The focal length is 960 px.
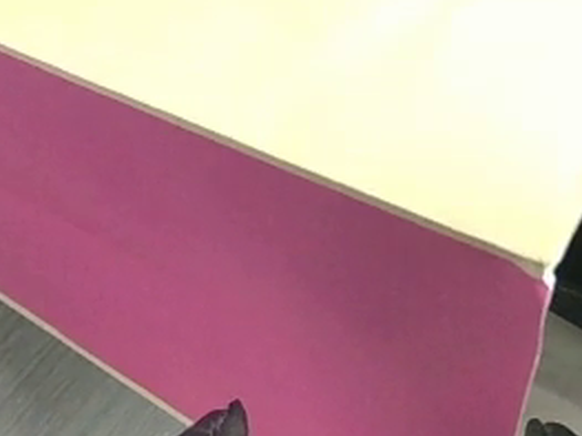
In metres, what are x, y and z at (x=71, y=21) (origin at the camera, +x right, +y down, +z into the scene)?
(-0.035, -0.032, 0.166)

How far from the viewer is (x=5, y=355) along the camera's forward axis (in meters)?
0.35

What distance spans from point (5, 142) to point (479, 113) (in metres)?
0.11

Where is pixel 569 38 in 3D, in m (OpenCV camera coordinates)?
(0.036, -0.023, 0.123)

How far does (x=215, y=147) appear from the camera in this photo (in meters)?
0.14

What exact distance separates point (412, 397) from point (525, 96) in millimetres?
49

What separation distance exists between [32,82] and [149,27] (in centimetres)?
2.5

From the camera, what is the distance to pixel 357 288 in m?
0.13

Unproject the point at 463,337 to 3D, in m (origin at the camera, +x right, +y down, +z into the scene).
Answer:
(0.023, 0.016, 0.123)

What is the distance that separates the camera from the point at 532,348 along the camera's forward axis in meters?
0.11

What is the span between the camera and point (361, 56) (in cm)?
13.7

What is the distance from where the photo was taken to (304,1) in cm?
15.0

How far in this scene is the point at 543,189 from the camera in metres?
0.11

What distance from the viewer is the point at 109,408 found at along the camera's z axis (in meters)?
0.37

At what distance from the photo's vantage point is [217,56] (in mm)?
148
